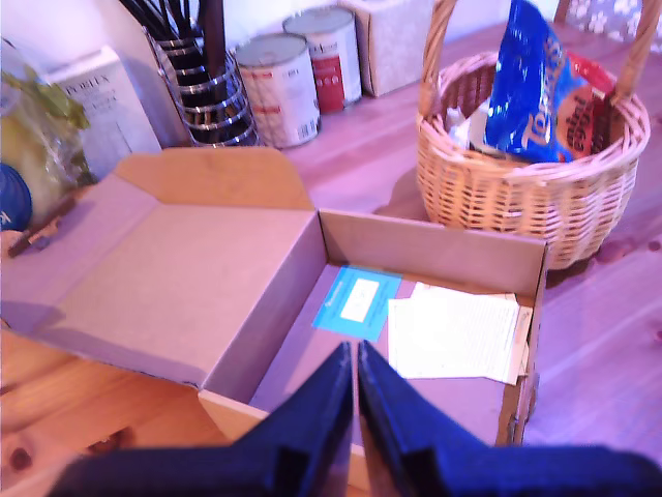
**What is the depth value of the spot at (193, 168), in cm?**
approx. 47.2 cm

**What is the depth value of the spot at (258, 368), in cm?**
approx. 37.6 cm

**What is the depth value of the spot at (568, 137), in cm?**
approx. 38.0 cm

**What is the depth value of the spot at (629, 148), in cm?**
approx. 34.7 cm

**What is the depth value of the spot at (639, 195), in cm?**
approx. 48.2 cm

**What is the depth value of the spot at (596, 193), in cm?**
approx. 35.2 cm

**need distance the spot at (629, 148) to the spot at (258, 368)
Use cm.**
approx. 32.8 cm

